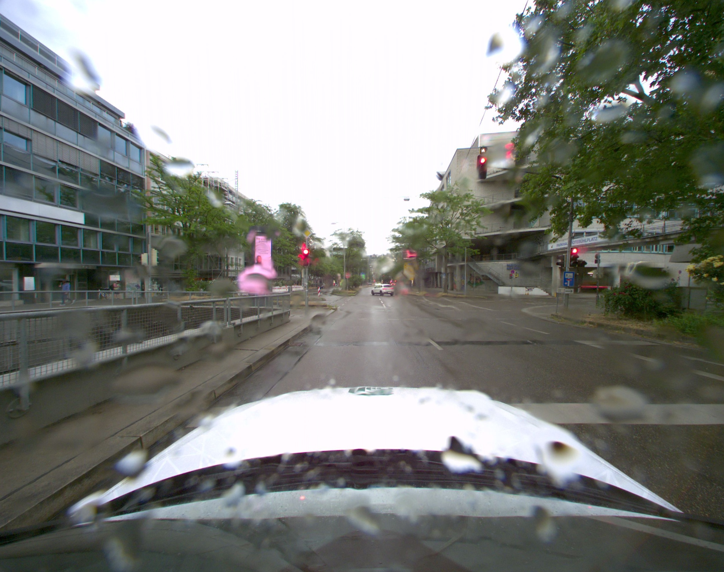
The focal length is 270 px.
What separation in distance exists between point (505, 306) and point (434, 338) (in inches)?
546

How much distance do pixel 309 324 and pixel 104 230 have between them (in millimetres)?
26086

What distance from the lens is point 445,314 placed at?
14344 mm

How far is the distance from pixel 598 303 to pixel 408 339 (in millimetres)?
8758

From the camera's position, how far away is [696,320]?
23.6 ft

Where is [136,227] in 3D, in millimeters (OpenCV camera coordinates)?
(-23330, -5681, 27388)

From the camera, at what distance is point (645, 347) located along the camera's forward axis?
253 inches

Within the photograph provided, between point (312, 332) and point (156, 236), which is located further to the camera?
point (156, 236)

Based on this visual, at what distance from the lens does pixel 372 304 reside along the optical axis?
20.7 meters

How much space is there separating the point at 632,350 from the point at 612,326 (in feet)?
11.8

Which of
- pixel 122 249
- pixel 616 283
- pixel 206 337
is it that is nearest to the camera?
pixel 206 337

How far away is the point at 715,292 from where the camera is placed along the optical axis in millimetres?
7188

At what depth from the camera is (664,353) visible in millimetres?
5919

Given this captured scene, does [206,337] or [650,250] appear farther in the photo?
[650,250]

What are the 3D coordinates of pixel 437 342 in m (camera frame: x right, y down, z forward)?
(1.86, 1.51, 7.18)

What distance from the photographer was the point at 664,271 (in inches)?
372

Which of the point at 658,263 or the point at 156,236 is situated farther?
the point at 658,263

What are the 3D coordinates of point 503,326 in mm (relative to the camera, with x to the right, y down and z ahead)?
(5008, 1519, 9961)

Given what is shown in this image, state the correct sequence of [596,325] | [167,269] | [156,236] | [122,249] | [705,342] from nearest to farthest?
1. [705,342]
2. [596,325]
3. [122,249]
4. [156,236]
5. [167,269]

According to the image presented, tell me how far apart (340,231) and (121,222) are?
29.0 metres

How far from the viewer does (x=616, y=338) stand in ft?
24.9

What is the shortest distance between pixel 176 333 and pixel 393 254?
40866mm

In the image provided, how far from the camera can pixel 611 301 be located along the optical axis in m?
10.1
